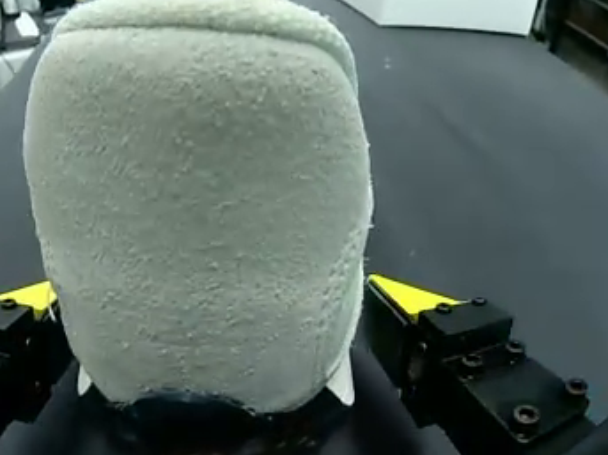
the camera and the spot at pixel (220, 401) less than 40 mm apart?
no
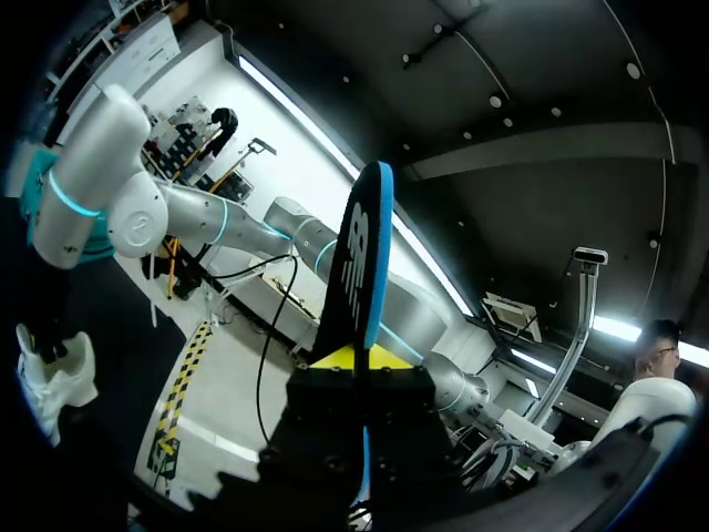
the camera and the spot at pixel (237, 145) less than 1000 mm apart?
no
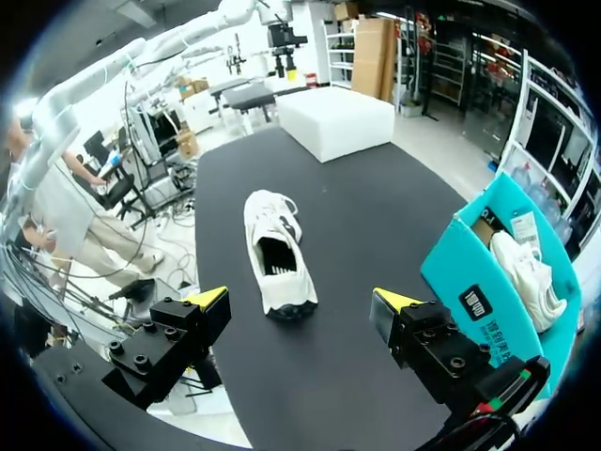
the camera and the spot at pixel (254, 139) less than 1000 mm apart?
yes
